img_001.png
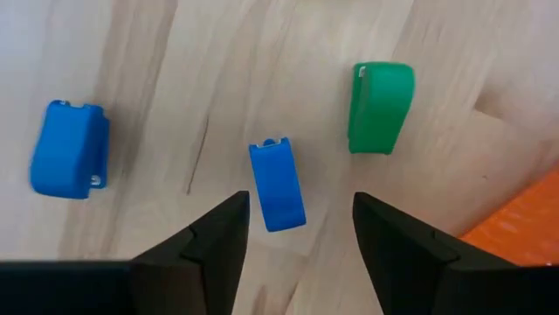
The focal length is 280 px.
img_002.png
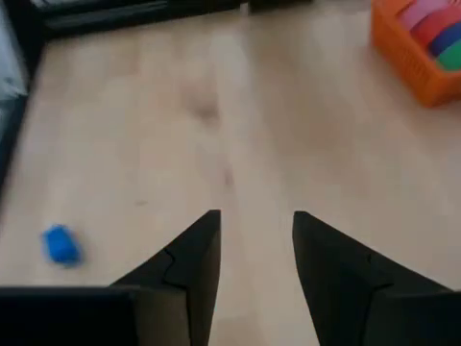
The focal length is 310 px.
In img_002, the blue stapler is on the left.
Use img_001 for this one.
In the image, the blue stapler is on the left.
